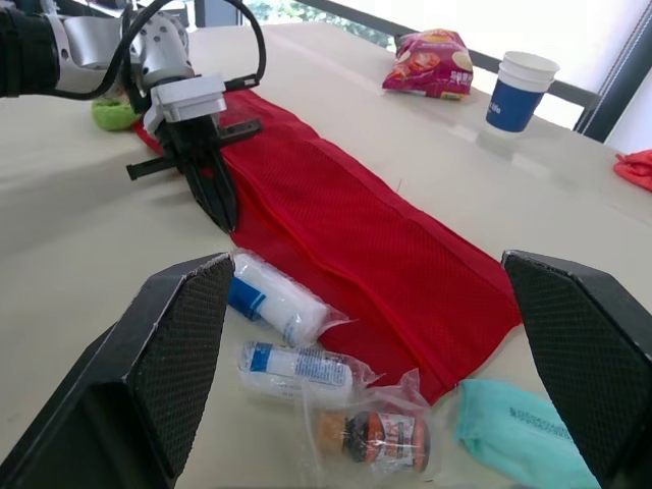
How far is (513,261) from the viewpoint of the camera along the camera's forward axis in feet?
0.315

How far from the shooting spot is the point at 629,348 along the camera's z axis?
0.200ft

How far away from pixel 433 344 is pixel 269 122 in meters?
0.332

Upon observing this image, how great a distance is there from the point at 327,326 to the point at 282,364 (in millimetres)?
47

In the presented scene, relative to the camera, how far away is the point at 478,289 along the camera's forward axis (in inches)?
12.65

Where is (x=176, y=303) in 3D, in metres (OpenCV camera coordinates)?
(-0.026, 0.010, 0.070)

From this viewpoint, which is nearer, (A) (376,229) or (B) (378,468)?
(B) (378,468)

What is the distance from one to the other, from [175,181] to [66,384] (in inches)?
14.30

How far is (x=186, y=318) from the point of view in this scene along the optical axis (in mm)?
73

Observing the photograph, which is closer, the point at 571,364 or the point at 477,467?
the point at 571,364

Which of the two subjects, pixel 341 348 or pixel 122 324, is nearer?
pixel 122 324

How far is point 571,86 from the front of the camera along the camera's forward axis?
74.0cm

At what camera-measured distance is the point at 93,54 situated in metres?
0.321

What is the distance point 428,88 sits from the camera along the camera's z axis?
0.626 metres

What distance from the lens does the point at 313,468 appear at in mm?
213

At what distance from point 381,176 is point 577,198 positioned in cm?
23.8

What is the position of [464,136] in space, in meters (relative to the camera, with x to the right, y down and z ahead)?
(0.191, -0.152, 0.551)

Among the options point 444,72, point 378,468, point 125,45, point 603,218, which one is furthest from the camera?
point 444,72

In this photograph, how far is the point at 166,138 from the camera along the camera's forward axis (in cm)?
35.5

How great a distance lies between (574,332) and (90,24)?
0.394 meters

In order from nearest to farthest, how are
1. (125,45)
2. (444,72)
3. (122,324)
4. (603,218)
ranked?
(122,324), (125,45), (603,218), (444,72)

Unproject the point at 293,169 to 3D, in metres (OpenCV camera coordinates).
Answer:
(-0.034, -0.078, 0.411)

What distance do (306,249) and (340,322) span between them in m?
0.076
